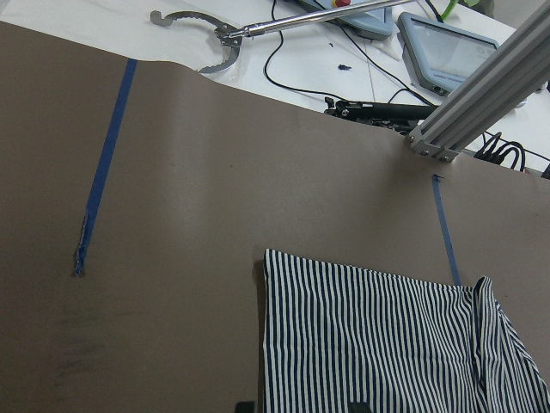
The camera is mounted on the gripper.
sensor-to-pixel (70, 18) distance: 57.0 centimetres
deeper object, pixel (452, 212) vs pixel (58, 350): pixel (452, 212)
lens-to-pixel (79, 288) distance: 31.5 centimetres
